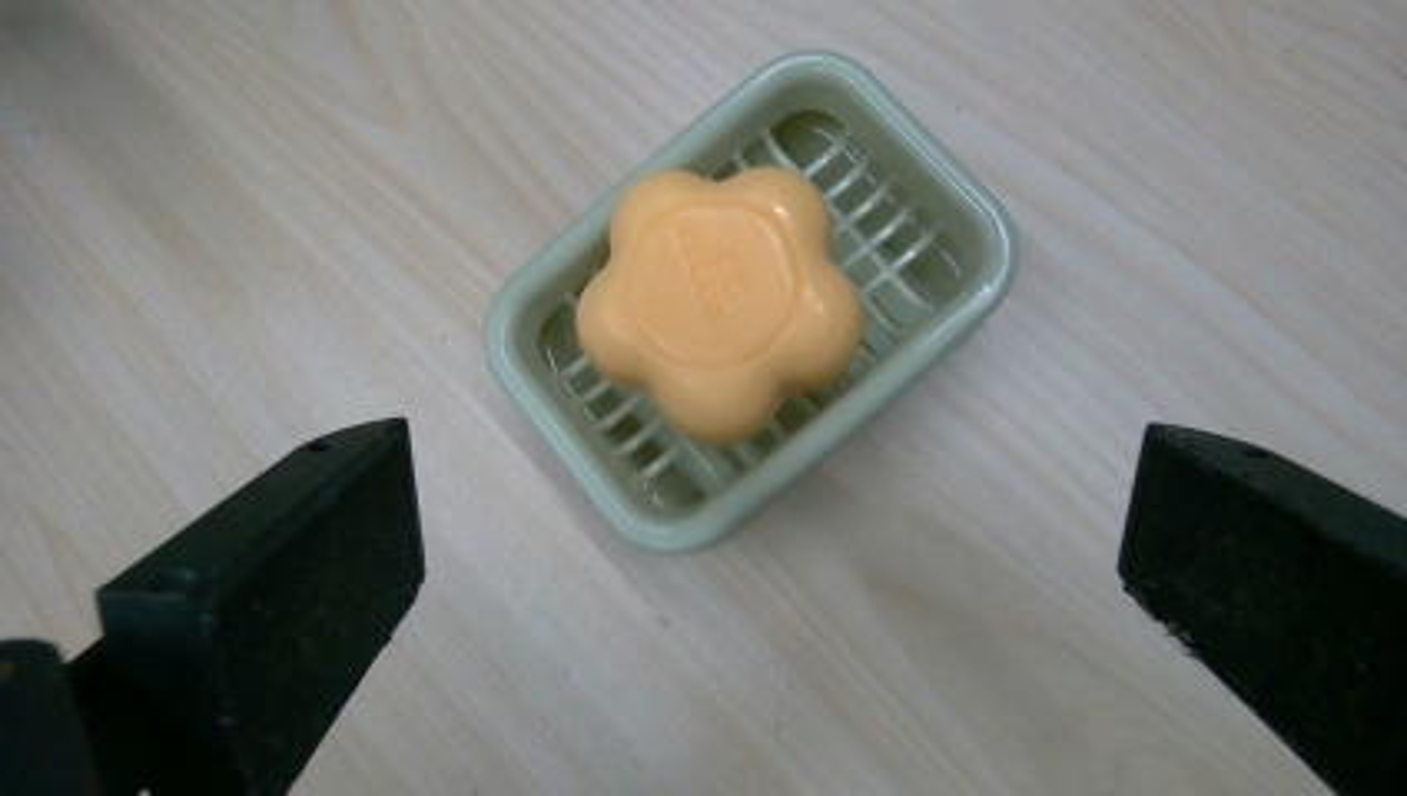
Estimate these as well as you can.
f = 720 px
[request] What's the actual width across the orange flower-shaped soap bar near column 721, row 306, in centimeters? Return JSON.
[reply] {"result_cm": 6.0}
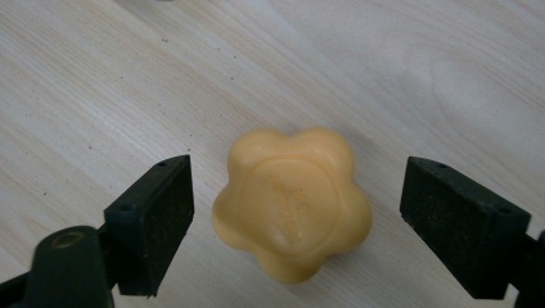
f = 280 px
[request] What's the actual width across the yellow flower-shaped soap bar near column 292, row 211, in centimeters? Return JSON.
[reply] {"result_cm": 5.7}
